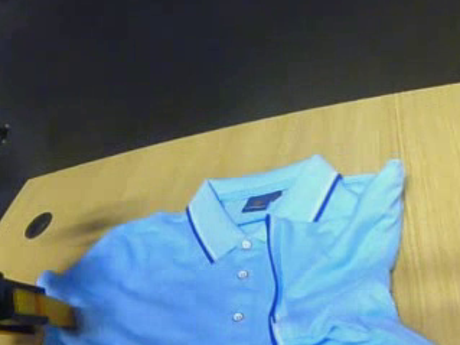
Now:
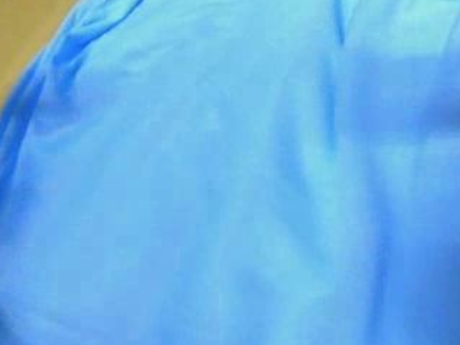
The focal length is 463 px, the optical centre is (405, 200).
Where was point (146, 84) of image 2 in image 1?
out of view
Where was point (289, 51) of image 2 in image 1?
out of view
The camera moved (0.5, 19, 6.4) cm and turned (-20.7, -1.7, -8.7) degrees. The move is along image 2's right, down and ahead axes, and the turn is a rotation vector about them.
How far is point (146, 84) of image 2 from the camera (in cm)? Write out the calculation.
In image 1: out of view, so can't triangulate
Depth ~ 22.2 cm
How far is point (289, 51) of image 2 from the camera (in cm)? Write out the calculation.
In image 1: out of view, so can't triangulate
Depth ~ 21.5 cm
